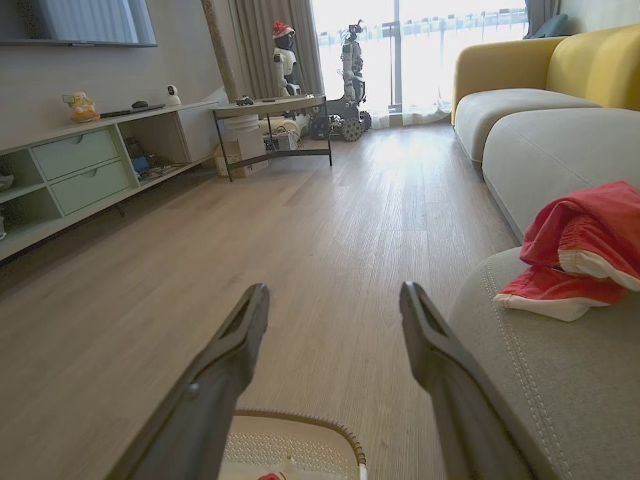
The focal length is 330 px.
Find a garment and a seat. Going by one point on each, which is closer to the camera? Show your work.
Garment: at (612, 244), depth ≈ 26.8 cm
Seat: at (627, 384), depth ≈ 24.1 cm
Comparison: 24.1 < 26.8
Answer: seat
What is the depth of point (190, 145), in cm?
216.4
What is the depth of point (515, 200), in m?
1.03
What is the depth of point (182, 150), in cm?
214.8
